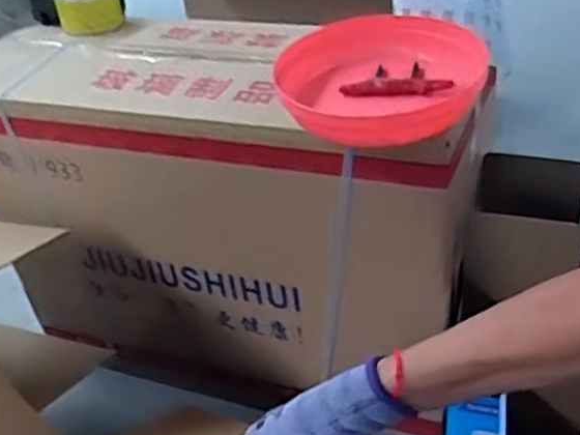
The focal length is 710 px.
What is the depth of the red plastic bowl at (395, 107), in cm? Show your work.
Edges: (272, 78), (488, 78)
True size ≈ 23.9 cm
Size in the image = 488 - 272 = 216 px
Depth = focal length · true size / size in the image = 710 · 23.9 / 216 = 78.6 cm
